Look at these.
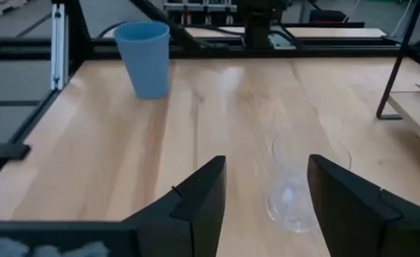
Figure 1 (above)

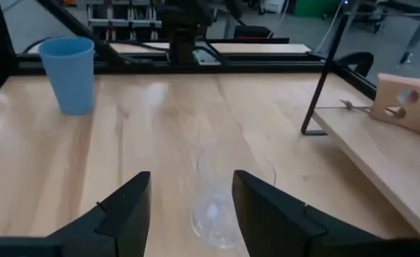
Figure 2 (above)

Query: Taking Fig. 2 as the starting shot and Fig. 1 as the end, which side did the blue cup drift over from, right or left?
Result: left
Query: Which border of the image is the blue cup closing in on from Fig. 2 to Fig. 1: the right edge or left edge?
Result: right edge
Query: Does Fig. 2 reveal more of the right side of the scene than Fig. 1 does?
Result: yes
